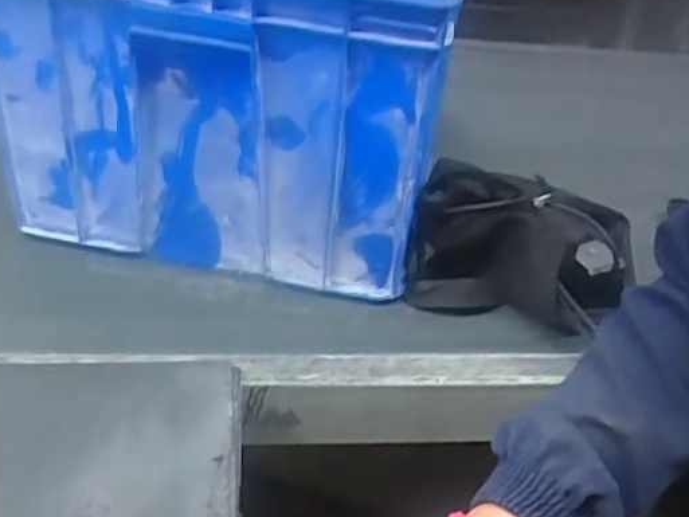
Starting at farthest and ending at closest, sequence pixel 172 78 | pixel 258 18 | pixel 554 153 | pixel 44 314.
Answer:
pixel 554 153
pixel 44 314
pixel 172 78
pixel 258 18

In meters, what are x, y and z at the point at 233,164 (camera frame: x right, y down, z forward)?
(-0.092, -0.077, 0.622)

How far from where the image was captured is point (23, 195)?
0.686m

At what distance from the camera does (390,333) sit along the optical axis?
64.4 cm

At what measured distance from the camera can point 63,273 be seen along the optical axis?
678 mm

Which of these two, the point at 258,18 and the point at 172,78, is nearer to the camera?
the point at 258,18

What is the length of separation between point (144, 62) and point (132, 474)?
298 mm

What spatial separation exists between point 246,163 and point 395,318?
0.186m

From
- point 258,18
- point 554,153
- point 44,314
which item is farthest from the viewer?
point 554,153

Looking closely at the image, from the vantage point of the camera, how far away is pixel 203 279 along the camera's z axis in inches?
27.03

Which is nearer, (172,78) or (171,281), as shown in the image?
(172,78)

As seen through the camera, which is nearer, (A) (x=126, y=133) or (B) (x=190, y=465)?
(B) (x=190, y=465)

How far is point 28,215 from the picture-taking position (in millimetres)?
694

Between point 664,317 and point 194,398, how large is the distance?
13.45 inches

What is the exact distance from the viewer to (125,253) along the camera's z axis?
695 millimetres

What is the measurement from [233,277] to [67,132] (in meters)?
0.186

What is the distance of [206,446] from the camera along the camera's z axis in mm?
529

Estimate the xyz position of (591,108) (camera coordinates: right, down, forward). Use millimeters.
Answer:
(266, -162, 807)

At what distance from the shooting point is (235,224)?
0.662 m

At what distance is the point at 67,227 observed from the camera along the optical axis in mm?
691

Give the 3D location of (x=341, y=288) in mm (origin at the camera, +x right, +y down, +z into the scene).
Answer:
(-2, 26, 670)

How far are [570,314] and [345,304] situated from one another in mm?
197

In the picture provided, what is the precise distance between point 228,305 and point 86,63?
22.9 centimetres
